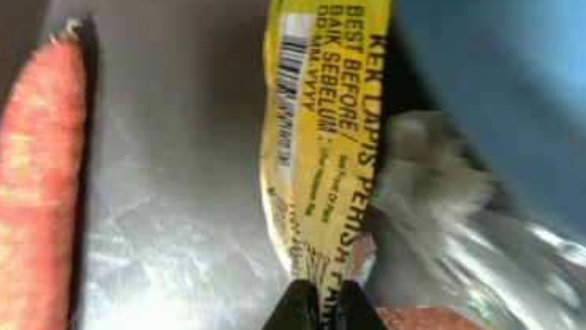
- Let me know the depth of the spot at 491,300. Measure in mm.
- Approx. 110 millimetres
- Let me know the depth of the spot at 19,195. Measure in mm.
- Approx. 116 millimetres
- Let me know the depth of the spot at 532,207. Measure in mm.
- Approx. 102 millimetres
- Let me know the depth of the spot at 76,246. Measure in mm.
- Approx. 140 millimetres
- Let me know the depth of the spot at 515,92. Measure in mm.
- Approx. 142 millimetres
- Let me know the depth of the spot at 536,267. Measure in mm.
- Approx. 114 millimetres
